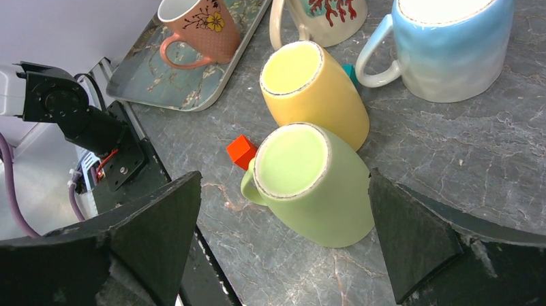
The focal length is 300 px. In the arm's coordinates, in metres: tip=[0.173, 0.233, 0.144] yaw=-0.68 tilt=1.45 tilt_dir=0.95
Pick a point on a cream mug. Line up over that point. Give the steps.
Cream mug: pixel (326, 1)
Going straight down, the gripper lands at: (315, 203)
Offset right in the picture ≈ 0.014 m
Offset up in the picture ≈ 0.237 m
Picture right, in the arm's axes = (cos(yaw), sin(yaw)) = (cos(-0.68), sin(-0.68)) = (0.778, -0.629)
Picture up, in the arm's axes = (-sin(yaw), cos(yaw)) = (0.629, 0.778)
Move = offset right × picture right + offset up × picture up = 0.014 × (0.778, -0.629) + 0.237 × (0.629, 0.778) = (0.160, 0.176) m
Target = tip + move = (0.173, 0.233) + (0.160, 0.176) = (0.333, 0.409) m
Length of the move = √(0.160² + 0.176²) = 0.238 m
Lined up already (within 0.02 m)? 0.238 ≥ 0.02, so no
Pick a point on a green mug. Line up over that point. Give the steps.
Green mug: pixel (306, 178)
Going straight down, the gripper lands at: (315, 203)
Offset right in the picture ≈ -0.001 m
Offset up in the picture ≈ 0.013 m
Picture right, in the arm's axes = (cos(yaw), sin(yaw)) = (cos(-0.68), sin(-0.68)) = (0.778, -0.629)
Picture up, in the arm's axes = (-sin(yaw), cos(yaw)) = (0.629, 0.778)
Move = offset right × picture right + offset up × picture up = -0.001 × (0.778, -0.629) + 0.013 × (0.629, 0.778) = (0.007, 0.011) m
Target = tip + move = (0.173, 0.233) + (0.007, 0.011) = (0.180, 0.244) m
Length of the move = √(0.007² + 0.011²) = 0.013 m
Lined up already (within 0.02 m)? 0.013 < 0.02, so yes
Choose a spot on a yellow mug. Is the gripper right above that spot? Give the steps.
Yellow mug: pixel (307, 88)
Going straight down, the gripper lands at: (315, 203)
Offset right in the picture ≈ 0.002 m
Offset up in the picture ≈ 0.085 m
Picture right, in the arm's axes = (cos(yaw), sin(yaw)) = (cos(-0.68), sin(-0.68)) = (0.778, -0.629)
Picture up, in the arm's axes = (-sin(yaw), cos(yaw)) = (0.629, 0.778)
Move = offset right × picture right + offset up × picture up = 0.002 × (0.778, -0.629) + 0.085 × (0.629, 0.778) = (0.055, 0.065) m
Target = tip + move = (0.173, 0.233) + (0.055, 0.065) = (0.228, 0.298) m
Length of the move = √(0.055² + 0.065²) = 0.085 m
Lined up (within 0.02 m)? 0.085 ≥ 0.02, so no
